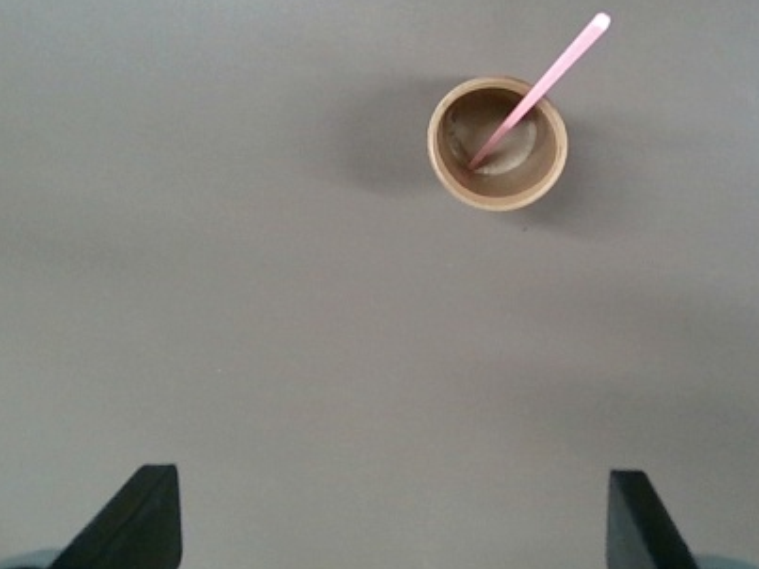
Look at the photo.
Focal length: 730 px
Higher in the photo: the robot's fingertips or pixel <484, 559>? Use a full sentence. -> In the photo, the robot's fingertips appear higher than pixel <484, 559>.
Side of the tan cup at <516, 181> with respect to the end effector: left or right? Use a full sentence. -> The lateral correction needed for the tan cup at <516, 181> is to the right.
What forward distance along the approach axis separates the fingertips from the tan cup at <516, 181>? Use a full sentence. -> The approach-axis offset between the TCP and the tan cup at <516, 181> is 32.2 cm.
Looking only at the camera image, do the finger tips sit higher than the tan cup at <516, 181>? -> No.
